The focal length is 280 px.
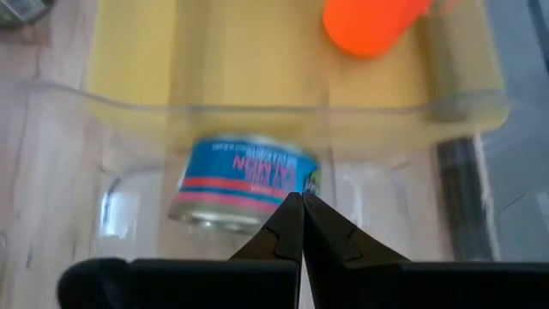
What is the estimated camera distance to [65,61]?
21.6cm

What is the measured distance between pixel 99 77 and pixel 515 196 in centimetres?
35.6

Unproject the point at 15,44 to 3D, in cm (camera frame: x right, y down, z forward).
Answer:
(-19.9, -8.6, 21.4)

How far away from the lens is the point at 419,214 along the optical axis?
8.79 inches

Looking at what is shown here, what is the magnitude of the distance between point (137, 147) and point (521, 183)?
32.1cm

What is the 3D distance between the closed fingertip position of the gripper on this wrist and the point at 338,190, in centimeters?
11.8

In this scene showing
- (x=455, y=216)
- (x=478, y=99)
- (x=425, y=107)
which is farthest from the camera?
(x=425, y=107)

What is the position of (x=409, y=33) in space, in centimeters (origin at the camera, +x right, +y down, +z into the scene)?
(12.5, -11.4, 25.8)

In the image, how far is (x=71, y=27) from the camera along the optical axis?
22.3cm

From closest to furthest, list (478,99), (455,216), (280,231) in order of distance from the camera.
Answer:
(280,231)
(478,99)
(455,216)

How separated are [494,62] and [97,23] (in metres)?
0.296

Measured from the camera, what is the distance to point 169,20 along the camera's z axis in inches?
9.20

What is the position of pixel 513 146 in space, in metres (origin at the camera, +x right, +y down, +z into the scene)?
(0.217, -0.009, 0.252)

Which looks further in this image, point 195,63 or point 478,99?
point 195,63

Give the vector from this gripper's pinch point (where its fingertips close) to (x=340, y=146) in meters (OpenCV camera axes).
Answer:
(0.042, -0.026, 0.116)

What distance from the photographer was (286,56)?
0.788 ft

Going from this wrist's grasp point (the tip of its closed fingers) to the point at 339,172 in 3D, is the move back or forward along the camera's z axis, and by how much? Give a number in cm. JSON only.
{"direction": "forward", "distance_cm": 11.4}

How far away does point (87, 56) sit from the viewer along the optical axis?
219 millimetres

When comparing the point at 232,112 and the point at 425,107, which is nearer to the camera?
the point at 232,112

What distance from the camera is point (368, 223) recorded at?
21.7 cm

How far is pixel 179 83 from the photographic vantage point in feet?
0.728

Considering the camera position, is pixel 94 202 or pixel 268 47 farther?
pixel 268 47

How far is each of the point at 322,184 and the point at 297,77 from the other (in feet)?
0.301

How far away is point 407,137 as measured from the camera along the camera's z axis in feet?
0.731

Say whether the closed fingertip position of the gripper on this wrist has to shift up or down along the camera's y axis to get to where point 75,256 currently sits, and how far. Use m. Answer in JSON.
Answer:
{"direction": "down", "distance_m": 0.049}

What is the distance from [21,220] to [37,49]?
0.130 m

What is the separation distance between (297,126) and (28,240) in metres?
0.203
